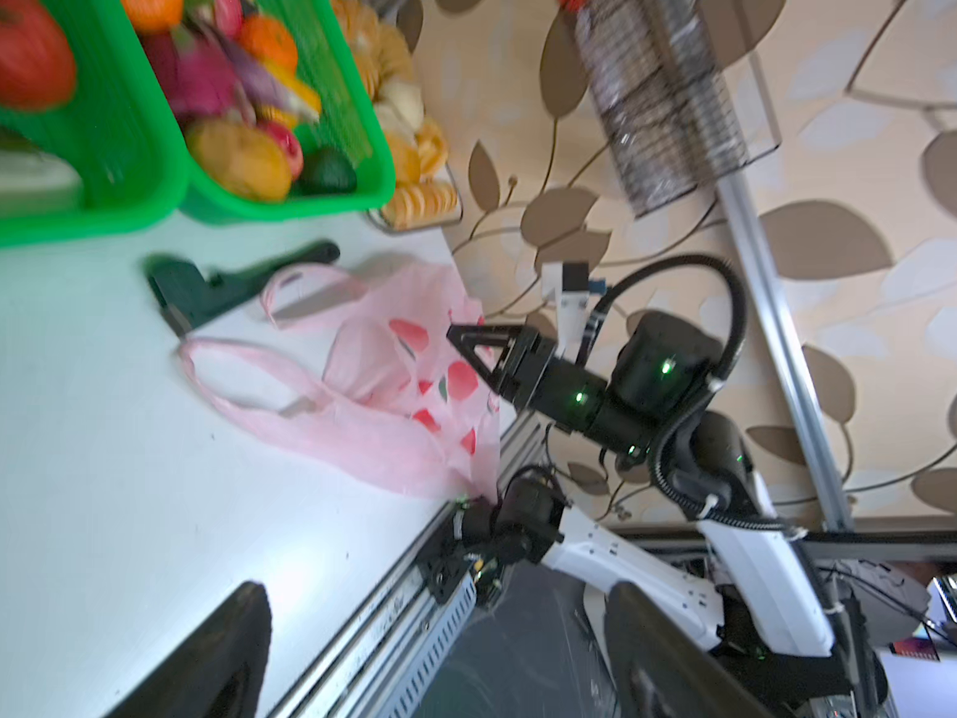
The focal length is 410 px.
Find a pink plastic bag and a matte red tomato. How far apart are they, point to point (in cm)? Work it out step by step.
Pink plastic bag: at (401, 418), depth ≈ 49.0 cm
Matte red tomato: at (3, 44), depth ≈ 26.8 cm
Offset in the image plane ≈ 34.7 cm
Depth offset = 49.0 − 26.8 = 22.2 cm
Distance = √(offset in the image plane² + depth offset²) = √(34.7² + 22.2²) = 41.2 cm
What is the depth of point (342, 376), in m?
0.502
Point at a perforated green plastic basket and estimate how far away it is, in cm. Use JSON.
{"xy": [114, 132], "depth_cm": 32.1}
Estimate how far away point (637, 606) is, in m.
0.082
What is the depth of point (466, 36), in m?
0.680
